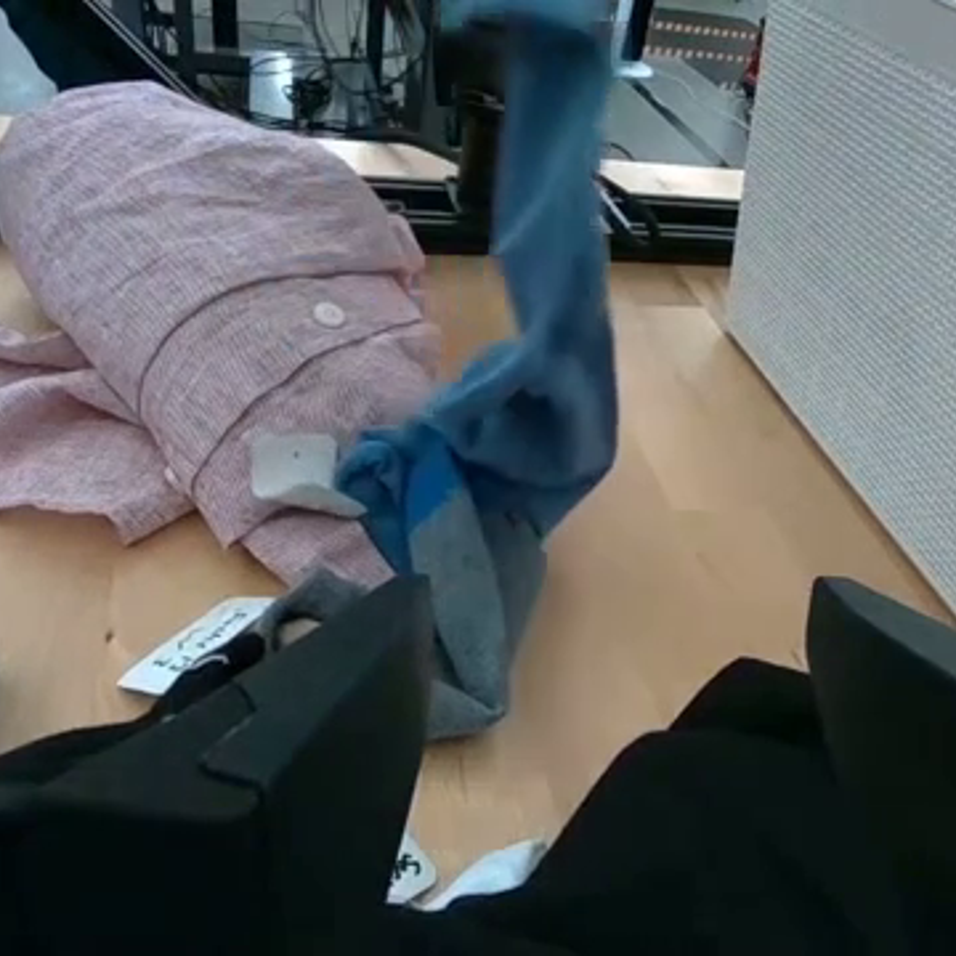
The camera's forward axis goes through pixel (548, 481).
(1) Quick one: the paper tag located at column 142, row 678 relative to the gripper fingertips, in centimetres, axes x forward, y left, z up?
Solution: (17.2, 14.5, -4.7)
